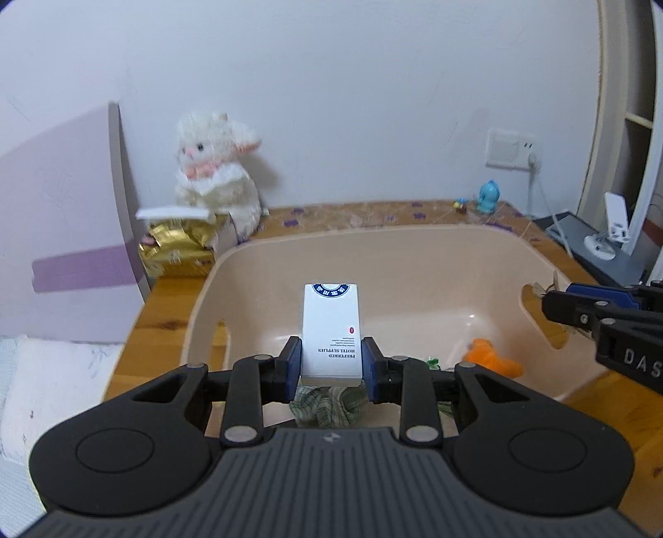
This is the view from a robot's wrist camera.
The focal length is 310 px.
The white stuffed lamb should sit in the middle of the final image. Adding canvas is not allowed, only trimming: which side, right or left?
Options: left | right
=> right
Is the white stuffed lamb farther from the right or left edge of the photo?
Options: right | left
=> right
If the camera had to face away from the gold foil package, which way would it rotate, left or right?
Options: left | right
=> right
